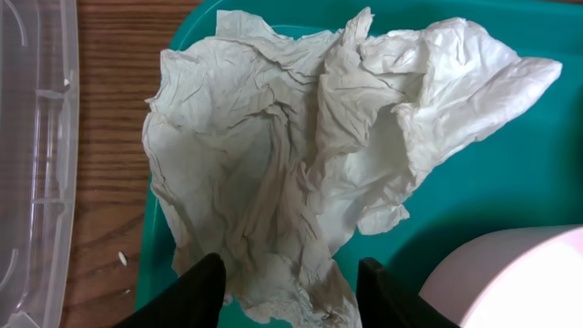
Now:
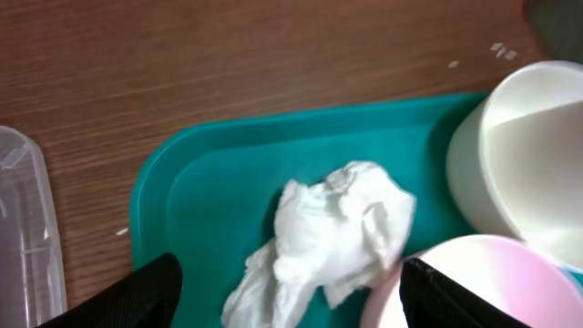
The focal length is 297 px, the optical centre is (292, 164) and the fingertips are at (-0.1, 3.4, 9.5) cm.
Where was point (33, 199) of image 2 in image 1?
[57, 34]
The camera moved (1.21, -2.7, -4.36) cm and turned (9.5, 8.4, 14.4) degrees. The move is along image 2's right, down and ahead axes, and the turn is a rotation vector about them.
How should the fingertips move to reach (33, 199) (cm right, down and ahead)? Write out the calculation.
Same point in image 1: (57, 34)
Lens distortion: small
Corrected for the turn = (57, 34) rotated by (-9.5, -8.4, -14.4) degrees = (-33, 147)
Shift in x = -33 - 33 = -66 px
Pixels from centre = -33 - 292 = -325 px
Depth = (focal length × move right - pixels from centre × move ahead) / shift = (297 × 1.21 - (-325) × (-4.36)) / (-66) = (359.37 - 1417) / (-66) = -1057.63 / (-66) = 16.0 cm
Right of the camera ≈ -14.2 cm
Down from the camera ≈ 1.9 cm
From the fingertips = (right, down, depth) - fingertips = (-14.2, 1.9, 16.0) - (-0.1, 3.4, 9.5) = (-14.1, -1.5, 6.5) cm
Would the fingertips close on that exact spot? no
